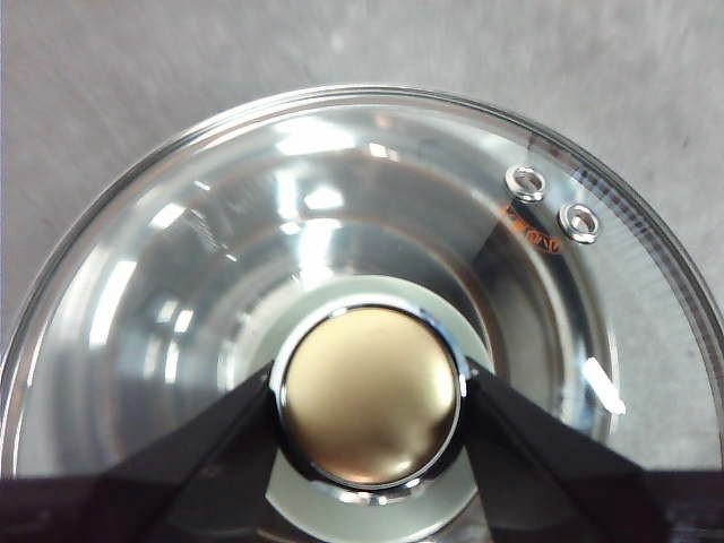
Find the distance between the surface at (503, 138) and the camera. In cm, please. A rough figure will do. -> 17
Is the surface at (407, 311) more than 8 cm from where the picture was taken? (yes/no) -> Yes
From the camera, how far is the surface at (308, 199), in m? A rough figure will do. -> 0.18
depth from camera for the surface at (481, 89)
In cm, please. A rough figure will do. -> 43
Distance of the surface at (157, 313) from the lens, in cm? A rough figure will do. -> 16
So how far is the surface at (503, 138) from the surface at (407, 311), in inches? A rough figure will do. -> 4
